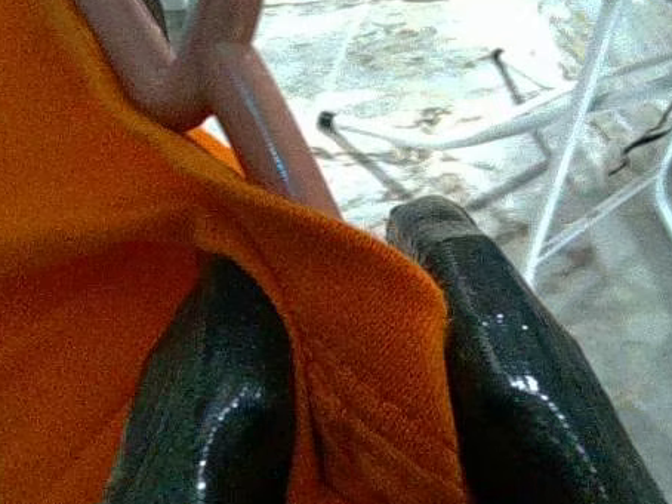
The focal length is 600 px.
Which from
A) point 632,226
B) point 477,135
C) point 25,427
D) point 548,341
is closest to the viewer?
point 548,341

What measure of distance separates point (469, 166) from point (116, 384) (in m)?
1.03

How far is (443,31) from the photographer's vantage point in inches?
47.75

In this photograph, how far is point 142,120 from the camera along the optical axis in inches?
2.95

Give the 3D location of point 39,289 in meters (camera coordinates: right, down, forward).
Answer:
(-0.048, 0.006, 0.095)

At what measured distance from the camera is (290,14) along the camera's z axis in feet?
3.61

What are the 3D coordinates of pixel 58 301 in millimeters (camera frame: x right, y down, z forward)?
(-44, 8, 94)

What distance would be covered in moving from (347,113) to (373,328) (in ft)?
3.31

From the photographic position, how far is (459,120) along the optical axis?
111.7 cm

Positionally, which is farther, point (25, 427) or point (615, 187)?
point (615, 187)

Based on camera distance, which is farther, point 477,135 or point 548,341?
point 477,135

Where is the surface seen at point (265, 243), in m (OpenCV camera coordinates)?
(-0.008, -0.001, 0.065)

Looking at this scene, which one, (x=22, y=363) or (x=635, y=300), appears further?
(x=635, y=300)

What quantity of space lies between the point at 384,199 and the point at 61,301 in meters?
0.90

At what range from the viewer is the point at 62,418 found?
0.09 m

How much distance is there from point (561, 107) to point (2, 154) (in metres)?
0.76

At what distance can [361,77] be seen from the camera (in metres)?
1.08

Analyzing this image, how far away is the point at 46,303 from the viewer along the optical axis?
0.311 feet

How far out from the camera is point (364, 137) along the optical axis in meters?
1.03

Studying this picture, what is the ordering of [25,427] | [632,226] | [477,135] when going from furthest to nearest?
1. [632,226]
2. [477,135]
3. [25,427]

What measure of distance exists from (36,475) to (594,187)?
1201 mm

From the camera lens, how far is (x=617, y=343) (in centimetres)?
100.0

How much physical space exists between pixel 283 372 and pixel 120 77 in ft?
0.15
